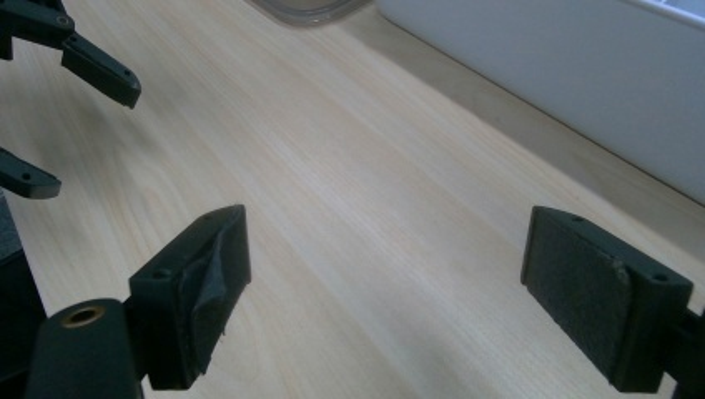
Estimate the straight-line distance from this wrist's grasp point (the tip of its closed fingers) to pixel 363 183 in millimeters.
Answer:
88

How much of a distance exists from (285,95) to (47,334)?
0.203 m

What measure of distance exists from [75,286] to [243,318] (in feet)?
0.296

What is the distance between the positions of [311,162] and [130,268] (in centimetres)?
10.9

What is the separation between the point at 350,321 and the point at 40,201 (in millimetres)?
193

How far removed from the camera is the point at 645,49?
0.148 metres

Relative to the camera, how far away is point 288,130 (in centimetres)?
22.3

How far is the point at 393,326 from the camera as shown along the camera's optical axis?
0.520 ft

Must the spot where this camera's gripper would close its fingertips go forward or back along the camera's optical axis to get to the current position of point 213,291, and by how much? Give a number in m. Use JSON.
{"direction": "back", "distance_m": 0.037}

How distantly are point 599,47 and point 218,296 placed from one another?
0.611 ft

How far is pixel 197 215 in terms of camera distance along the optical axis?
0.643ft

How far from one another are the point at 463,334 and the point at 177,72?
25.3 centimetres

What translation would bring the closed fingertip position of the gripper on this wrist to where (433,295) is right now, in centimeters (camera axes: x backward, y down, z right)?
(-5.2, 3.7, 2.8)

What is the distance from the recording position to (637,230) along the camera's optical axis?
0.173 m

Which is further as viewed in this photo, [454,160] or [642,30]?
[454,160]

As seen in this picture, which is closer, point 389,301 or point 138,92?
point 389,301

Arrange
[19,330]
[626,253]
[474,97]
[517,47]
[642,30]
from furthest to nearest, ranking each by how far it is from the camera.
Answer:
[19,330]
[474,97]
[517,47]
[642,30]
[626,253]

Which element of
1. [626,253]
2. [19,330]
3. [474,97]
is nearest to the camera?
[626,253]

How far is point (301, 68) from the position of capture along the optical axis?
0.252 meters

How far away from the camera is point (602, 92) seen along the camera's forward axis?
0.174 m

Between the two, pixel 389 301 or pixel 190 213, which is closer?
pixel 389 301

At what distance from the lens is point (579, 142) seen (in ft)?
0.662

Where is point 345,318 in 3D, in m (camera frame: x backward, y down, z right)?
(-0.162, 0.053, -0.003)

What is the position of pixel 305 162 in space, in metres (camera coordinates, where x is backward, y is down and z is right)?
(-0.209, -0.022, -0.027)

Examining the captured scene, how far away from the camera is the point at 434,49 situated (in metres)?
0.252

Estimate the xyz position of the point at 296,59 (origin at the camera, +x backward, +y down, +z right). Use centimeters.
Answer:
(-25.8, -10.0, -3.9)

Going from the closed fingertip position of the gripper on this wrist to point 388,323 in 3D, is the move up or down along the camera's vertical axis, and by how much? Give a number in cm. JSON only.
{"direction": "down", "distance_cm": 4.8}
